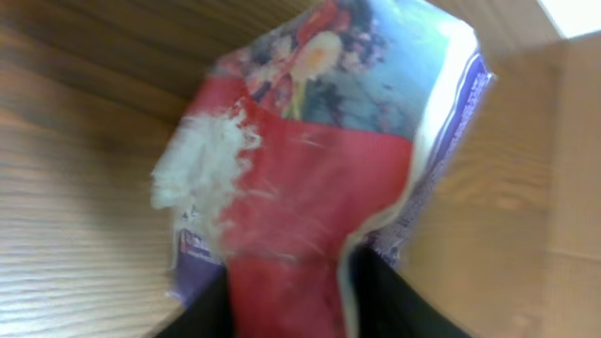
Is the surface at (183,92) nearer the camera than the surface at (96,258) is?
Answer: No.
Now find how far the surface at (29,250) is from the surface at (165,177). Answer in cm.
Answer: Roughly 6.0cm.
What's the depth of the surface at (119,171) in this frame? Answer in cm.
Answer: Roughly 14.3cm.
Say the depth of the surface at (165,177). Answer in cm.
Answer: Roughly 15.5cm.
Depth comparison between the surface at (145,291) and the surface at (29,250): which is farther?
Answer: The surface at (145,291).
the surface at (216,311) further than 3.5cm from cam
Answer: Yes.
